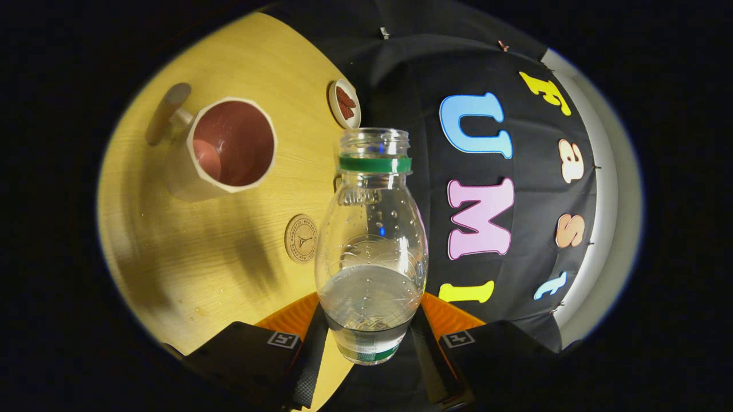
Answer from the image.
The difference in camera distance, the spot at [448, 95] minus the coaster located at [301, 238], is 261 mm.
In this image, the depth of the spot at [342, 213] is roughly 85 mm.
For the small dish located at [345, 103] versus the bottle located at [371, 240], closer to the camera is the bottle.
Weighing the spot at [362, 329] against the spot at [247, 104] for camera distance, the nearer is the spot at [362, 329].
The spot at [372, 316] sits 87 mm from the camera.
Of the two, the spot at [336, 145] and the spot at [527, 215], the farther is the spot at [527, 215].
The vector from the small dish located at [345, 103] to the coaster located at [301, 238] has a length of 517 mm.
